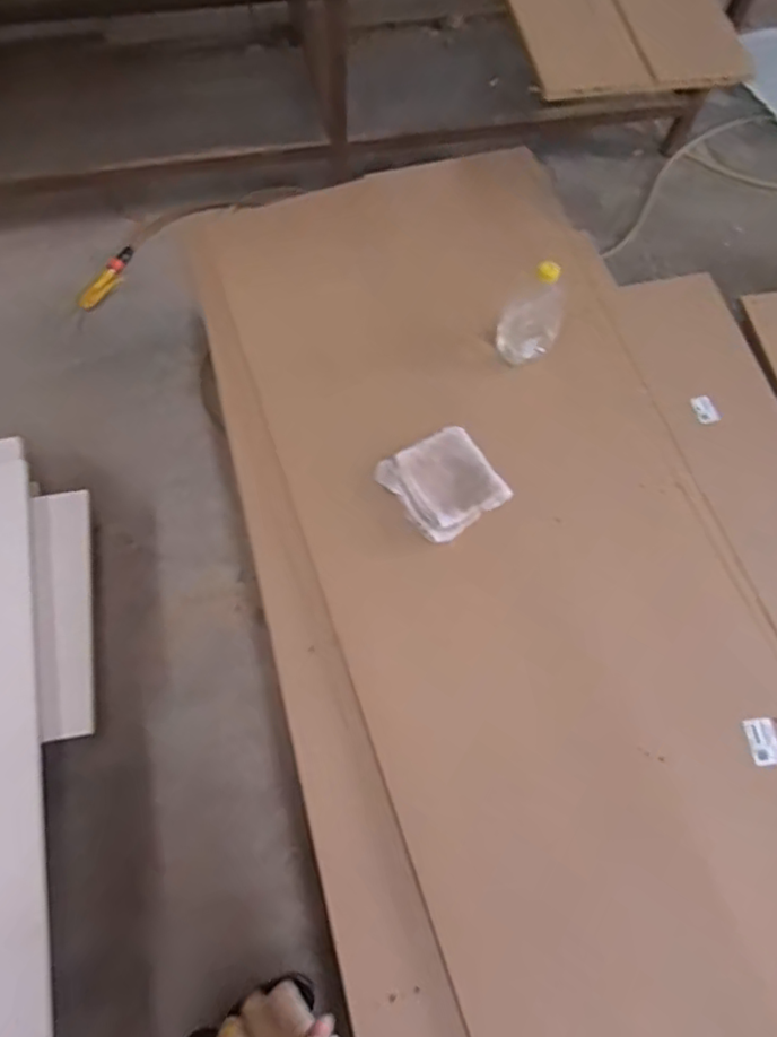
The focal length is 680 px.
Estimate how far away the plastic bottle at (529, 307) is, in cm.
107.5
